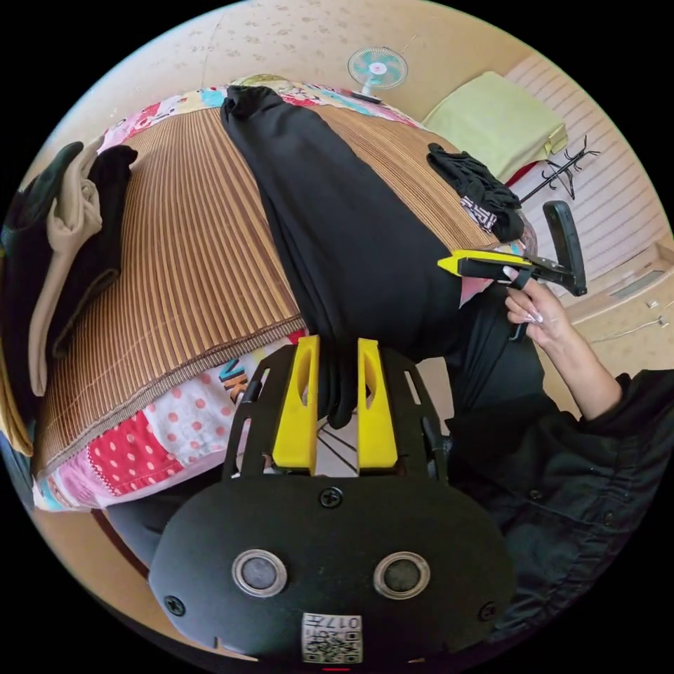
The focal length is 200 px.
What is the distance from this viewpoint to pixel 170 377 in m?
0.15

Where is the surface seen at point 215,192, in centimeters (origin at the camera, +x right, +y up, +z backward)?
(-18.0, 22.1, -20.1)

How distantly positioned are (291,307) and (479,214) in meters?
0.61

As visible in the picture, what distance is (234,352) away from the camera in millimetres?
178

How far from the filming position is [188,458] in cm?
16.1

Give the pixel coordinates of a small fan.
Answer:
[376, 68]

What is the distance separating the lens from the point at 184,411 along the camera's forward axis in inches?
6.11

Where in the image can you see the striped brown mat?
(189, 239)

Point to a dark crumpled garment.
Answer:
(477,187)

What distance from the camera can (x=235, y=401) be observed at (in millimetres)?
181

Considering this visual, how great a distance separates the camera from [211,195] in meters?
0.20

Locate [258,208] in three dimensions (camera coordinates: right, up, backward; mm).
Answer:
(-111, 185, -220)

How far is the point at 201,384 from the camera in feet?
0.54

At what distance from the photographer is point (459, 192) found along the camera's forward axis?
1.433 ft

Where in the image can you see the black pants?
(337,232)
